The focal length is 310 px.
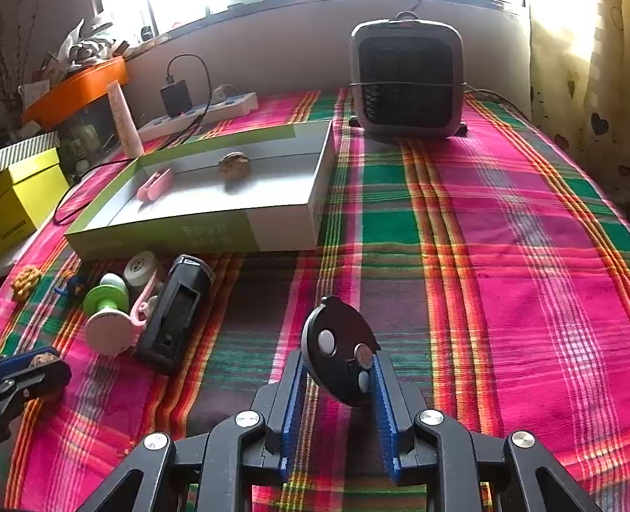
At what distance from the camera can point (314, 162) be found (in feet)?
0.926

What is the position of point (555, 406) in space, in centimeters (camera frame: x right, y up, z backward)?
(10.9, -6.7, -9.5)

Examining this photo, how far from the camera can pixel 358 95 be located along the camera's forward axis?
29.3cm

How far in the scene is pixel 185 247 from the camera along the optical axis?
0.672 feet

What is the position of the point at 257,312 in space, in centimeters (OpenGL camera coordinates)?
(-3.2, -3.1, -16.6)

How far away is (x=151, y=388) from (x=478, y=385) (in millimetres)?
165

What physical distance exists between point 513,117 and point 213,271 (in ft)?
1.552

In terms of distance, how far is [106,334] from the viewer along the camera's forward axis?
146mm

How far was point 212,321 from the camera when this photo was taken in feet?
0.546

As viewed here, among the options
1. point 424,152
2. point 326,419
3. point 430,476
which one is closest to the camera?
point 430,476

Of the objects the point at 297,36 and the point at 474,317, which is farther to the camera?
the point at 297,36

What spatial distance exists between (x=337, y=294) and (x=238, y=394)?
0.075 meters

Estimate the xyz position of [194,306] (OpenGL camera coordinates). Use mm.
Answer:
(-65, -26, -153)

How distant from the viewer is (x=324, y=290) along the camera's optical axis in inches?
6.69

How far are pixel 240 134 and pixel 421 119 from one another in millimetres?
186

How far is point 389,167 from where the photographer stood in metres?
0.264

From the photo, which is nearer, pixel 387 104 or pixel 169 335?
pixel 169 335

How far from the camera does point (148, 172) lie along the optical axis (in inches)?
13.14

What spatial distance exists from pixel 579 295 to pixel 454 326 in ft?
0.301

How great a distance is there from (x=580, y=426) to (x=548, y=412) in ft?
0.068

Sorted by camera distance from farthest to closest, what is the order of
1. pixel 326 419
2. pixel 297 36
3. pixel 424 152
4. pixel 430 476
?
pixel 297 36 → pixel 424 152 → pixel 326 419 → pixel 430 476

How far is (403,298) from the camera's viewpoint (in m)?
0.157

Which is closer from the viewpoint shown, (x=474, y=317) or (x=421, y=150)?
(x=474, y=317)
